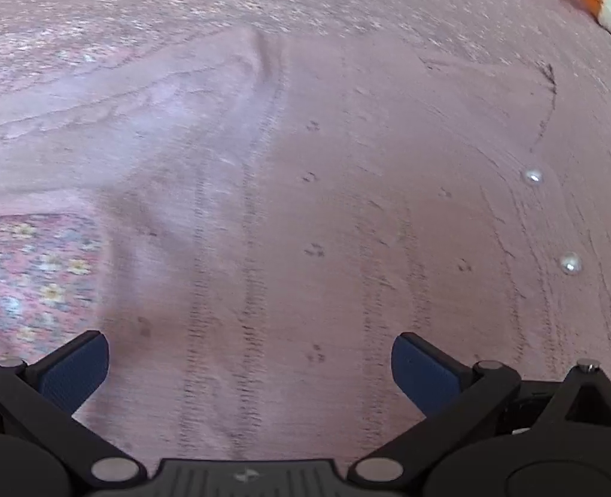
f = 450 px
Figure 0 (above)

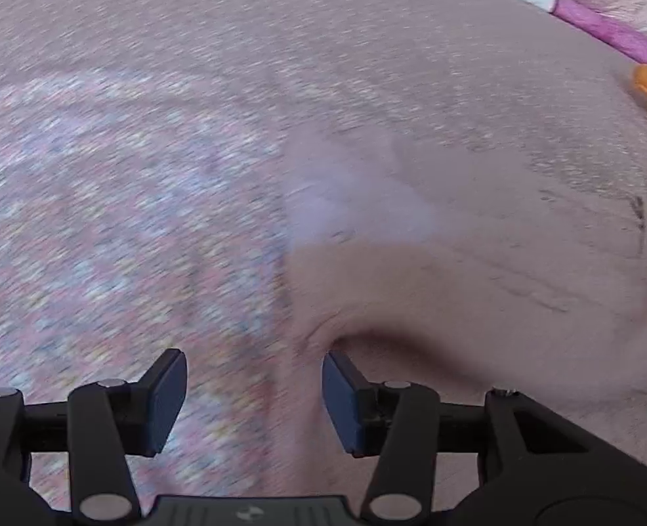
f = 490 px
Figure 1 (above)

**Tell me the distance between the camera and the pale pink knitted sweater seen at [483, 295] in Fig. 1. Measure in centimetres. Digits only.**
29

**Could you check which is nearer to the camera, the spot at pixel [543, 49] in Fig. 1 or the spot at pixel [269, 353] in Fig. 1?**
spot at pixel [269, 353] in Fig. 1

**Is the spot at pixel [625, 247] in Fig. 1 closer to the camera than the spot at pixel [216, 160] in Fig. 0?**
no

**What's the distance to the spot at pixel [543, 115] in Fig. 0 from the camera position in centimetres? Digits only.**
33

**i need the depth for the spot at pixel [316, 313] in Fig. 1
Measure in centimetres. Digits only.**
26

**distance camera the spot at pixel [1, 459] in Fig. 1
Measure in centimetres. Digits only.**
6

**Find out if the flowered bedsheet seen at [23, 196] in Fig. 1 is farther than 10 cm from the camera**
yes

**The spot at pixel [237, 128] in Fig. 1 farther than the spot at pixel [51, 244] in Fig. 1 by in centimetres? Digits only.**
10

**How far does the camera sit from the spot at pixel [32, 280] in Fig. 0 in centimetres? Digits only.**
19

